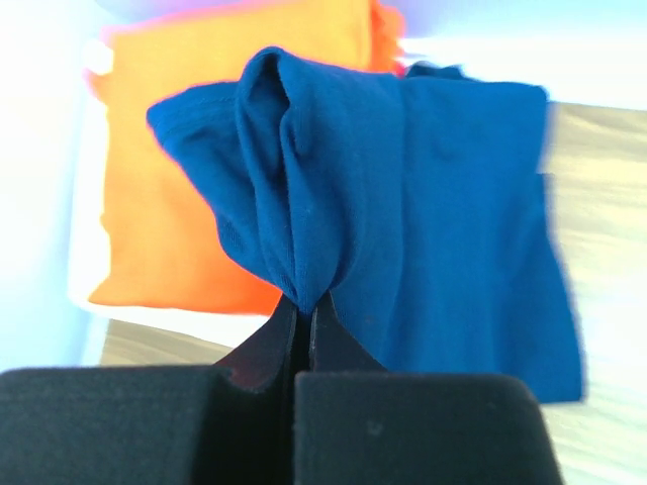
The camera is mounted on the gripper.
Input: The point at column 605, row 20 — depth? Tell me briefly.
Output: 0.231 m or so.
Input: Give me the range from the camera to the point at column 179, row 202. Tell me briefly.
Output: Approximately 0.269 m.
Input: Is the point at column 241, row 313 nearer than 0.1 m to the camera or not?
Output: Nope.
Input: Along the viewing direction, how far away is the point at column 619, row 30? Tell me briefly.
Output: Roughly 0.236 m from the viewpoint.
